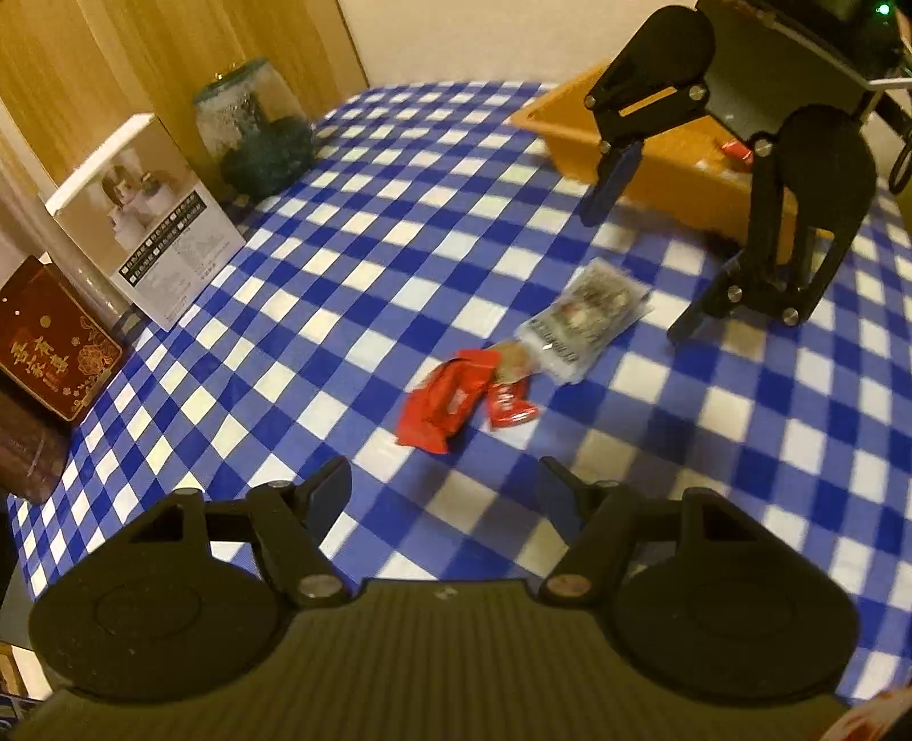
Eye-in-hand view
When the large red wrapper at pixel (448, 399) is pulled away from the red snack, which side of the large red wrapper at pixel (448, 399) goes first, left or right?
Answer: left
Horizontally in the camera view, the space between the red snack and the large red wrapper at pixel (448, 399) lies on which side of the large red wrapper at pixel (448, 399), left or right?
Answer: right
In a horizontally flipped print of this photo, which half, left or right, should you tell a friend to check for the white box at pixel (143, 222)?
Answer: right
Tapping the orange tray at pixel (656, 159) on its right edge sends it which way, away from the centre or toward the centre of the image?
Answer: toward the centre
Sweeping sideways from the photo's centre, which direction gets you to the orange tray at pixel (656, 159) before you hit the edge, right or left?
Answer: right
